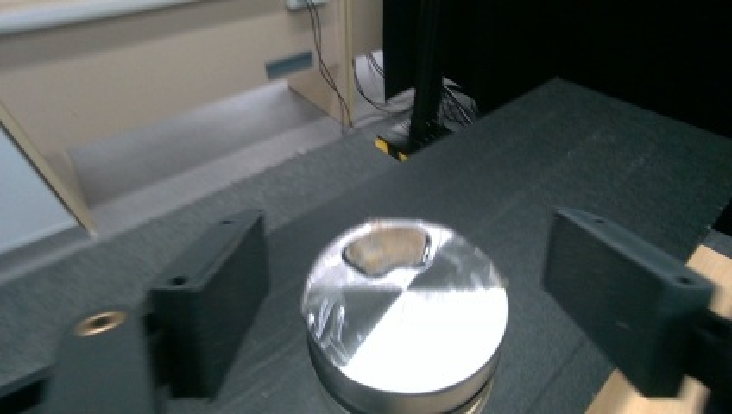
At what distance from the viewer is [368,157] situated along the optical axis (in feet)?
6.01

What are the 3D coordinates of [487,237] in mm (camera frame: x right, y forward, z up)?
(95, 292, -23)

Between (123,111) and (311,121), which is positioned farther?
(311,121)

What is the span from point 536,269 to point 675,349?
0.685 feet

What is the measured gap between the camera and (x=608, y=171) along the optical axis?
356 millimetres

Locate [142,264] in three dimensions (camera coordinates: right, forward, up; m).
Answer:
(-0.811, 1.351, -0.208)

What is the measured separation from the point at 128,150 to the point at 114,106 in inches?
24.30

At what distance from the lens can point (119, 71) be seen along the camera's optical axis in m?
1.25

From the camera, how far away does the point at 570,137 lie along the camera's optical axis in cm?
39.7

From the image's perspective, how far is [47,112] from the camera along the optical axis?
1183 millimetres

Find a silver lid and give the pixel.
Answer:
(403, 302)

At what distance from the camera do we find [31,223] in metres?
1.30

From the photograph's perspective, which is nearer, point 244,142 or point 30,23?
point 30,23

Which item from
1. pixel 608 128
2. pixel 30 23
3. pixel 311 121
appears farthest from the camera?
pixel 311 121

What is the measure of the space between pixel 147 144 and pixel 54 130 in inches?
25.92

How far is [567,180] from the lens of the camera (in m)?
0.35

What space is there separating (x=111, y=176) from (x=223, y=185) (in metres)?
0.52

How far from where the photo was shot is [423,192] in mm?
331
